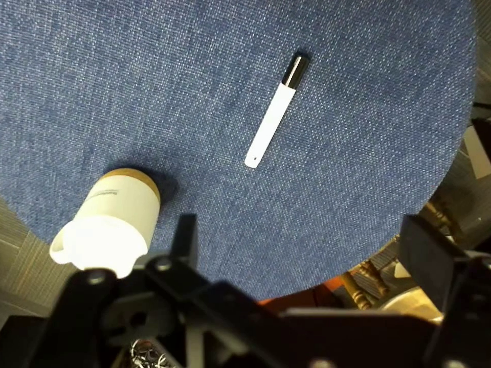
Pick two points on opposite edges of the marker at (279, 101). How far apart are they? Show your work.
Actual size ~ 13.9 cm
Endpoints: (248, 166), (303, 54)
Size in the image = sqrt((303 - 248)**2 + (166 - 54)**2) = 125 px
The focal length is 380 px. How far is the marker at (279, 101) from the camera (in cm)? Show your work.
Depth = focal length * actual size / size in the image = 380 * 13.9 / 125 = 42.3 cm
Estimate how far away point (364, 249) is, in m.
0.537
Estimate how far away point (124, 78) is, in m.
0.410
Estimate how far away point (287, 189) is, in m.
0.482
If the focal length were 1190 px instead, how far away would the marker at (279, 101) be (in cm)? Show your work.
Depth = focal length * actual size / size in the image = 1190 * 13.9 / 125 = 132.3 cm
